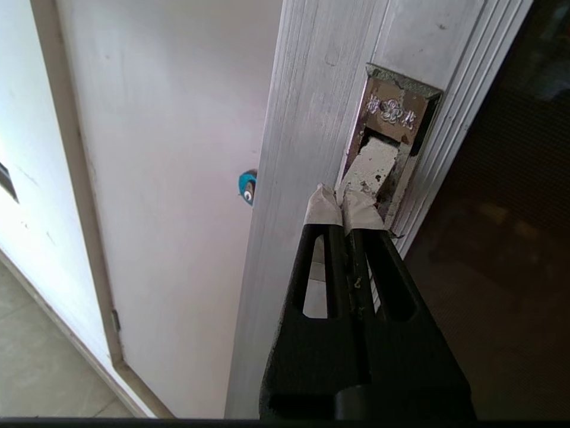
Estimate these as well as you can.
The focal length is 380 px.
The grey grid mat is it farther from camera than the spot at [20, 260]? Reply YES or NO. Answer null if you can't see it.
null
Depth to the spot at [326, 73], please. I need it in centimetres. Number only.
15.2
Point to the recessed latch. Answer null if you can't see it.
[387, 148]
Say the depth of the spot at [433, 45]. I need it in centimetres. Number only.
12.4
